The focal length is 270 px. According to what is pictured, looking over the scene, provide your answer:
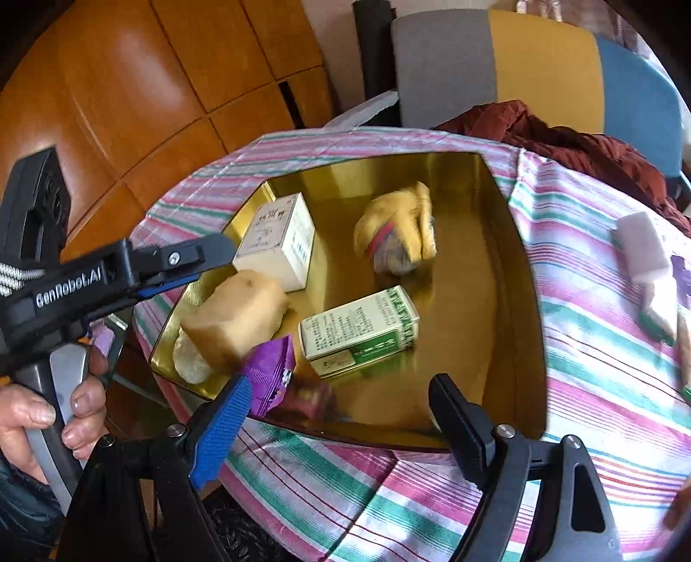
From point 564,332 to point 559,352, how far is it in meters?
0.02

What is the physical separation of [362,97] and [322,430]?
1.47m

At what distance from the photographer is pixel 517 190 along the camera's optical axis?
24.4 centimetres

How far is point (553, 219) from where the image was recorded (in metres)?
0.21

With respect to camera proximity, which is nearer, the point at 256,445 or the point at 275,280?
the point at 256,445

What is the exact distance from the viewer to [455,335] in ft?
0.58

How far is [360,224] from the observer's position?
8.29 inches

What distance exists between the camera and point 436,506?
0.12 meters

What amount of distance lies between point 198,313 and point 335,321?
0.357ft

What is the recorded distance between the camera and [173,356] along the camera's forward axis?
0.20 m

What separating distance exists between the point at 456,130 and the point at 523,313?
47.8cm

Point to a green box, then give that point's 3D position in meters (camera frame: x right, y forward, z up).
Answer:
(361, 331), at (0.013, 0.156, -0.017)

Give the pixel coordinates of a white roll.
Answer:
(644,249)

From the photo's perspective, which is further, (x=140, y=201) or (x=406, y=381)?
(x=140, y=201)

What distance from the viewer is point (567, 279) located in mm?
167

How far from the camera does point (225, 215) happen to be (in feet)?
1.35

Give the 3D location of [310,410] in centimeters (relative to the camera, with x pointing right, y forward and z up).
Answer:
(-2.1, 17.4, -7.6)

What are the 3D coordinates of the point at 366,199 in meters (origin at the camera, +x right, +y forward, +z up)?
(0.032, 0.303, 0.123)

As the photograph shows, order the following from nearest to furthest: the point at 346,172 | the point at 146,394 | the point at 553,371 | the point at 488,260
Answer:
the point at 553,371 → the point at 488,260 → the point at 346,172 → the point at 146,394
